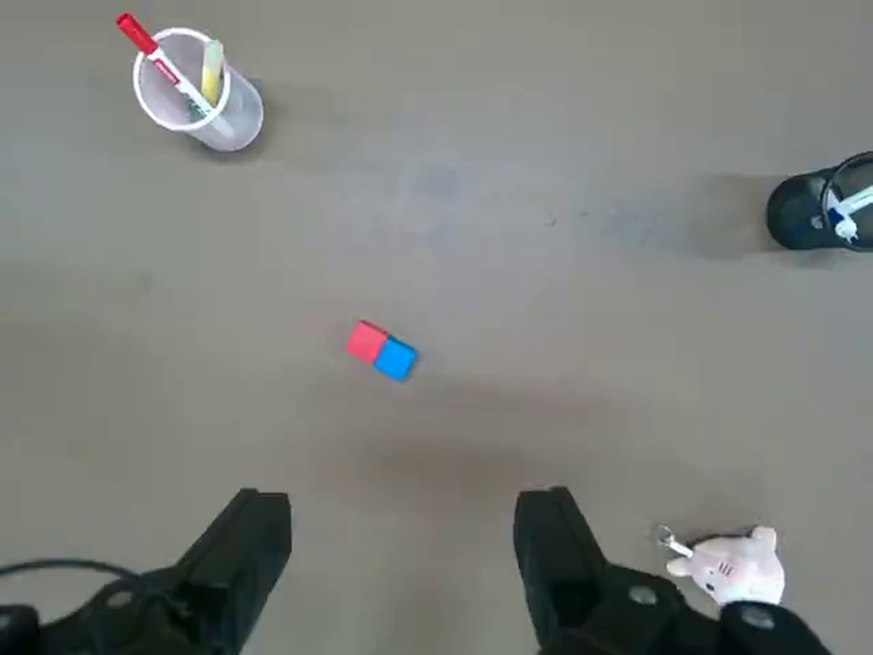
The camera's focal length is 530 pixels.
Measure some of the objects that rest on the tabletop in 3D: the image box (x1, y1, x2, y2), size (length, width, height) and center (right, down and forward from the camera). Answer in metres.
- white plush keychain: [657, 525, 784, 606], [0.128, 0.065, 0.068], [0.323, 0.261, 0.576] m

